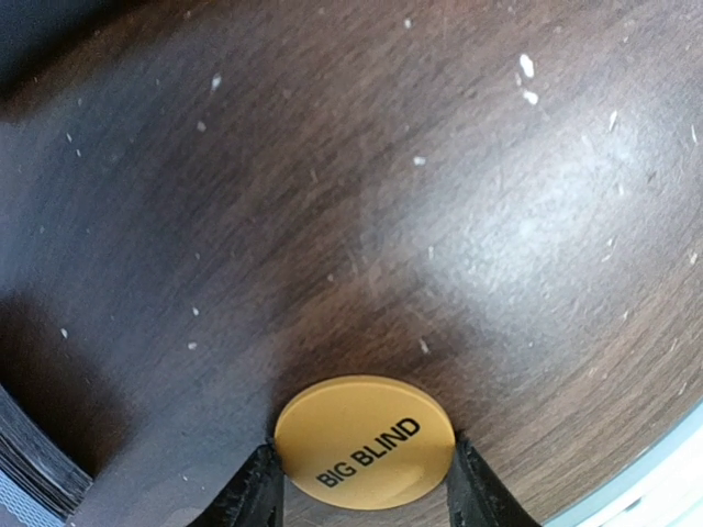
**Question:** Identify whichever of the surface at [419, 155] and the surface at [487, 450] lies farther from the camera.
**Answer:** the surface at [487, 450]

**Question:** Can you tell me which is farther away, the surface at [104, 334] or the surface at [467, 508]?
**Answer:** the surface at [104, 334]

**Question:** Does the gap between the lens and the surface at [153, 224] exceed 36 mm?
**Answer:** yes

